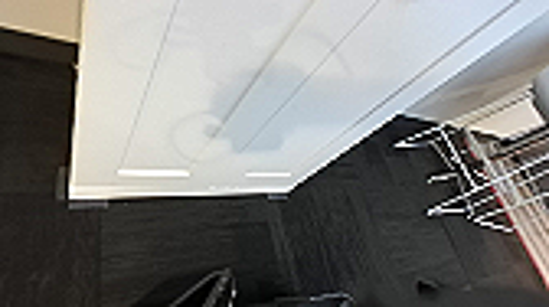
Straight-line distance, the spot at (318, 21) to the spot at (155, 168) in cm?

58.4 cm

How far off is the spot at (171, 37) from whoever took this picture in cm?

45.9 cm

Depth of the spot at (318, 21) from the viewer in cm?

50.2 cm

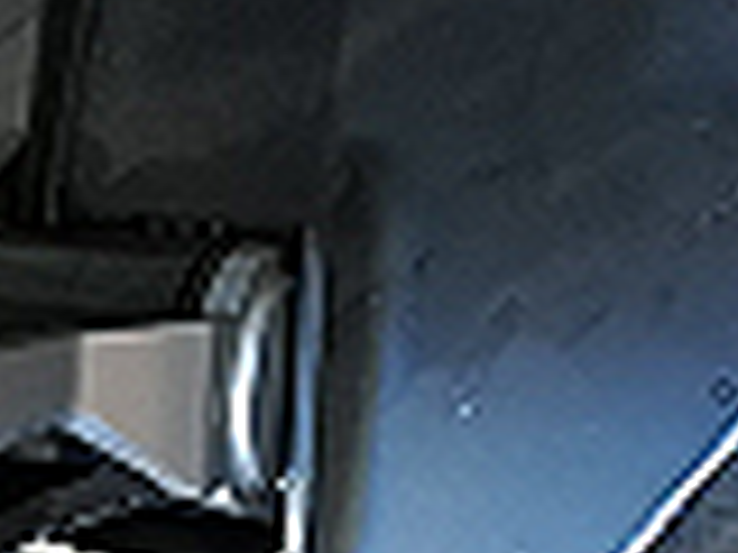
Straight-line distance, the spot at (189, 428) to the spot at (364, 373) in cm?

11.8 cm

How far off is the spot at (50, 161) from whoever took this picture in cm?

47.6 cm

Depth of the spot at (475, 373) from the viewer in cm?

39.8 cm

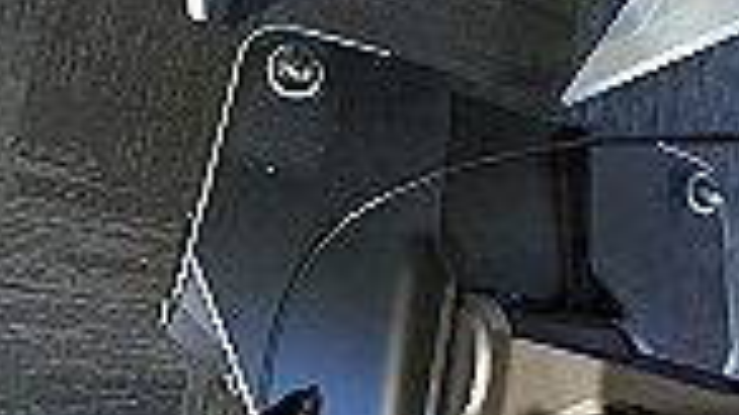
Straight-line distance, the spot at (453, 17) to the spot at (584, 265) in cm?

52.1 cm

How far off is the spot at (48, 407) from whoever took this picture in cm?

63.1 cm

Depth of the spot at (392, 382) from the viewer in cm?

41.4 cm

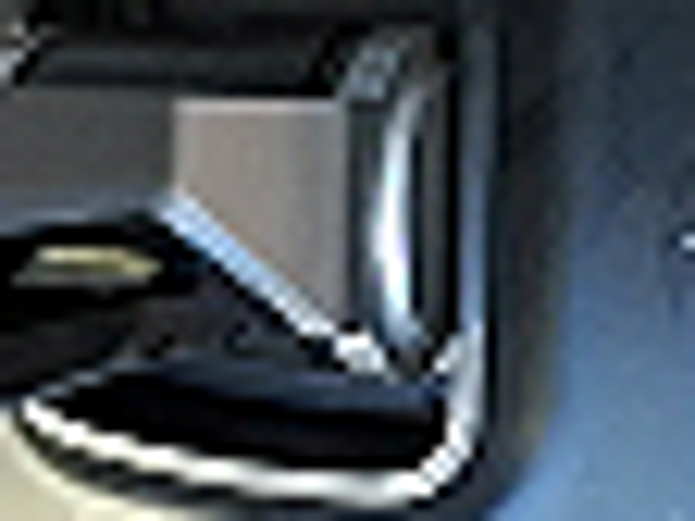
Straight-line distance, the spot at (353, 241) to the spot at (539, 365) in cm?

10.6 cm

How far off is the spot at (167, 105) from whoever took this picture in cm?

27.3 cm

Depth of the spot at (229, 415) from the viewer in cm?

48.9 cm

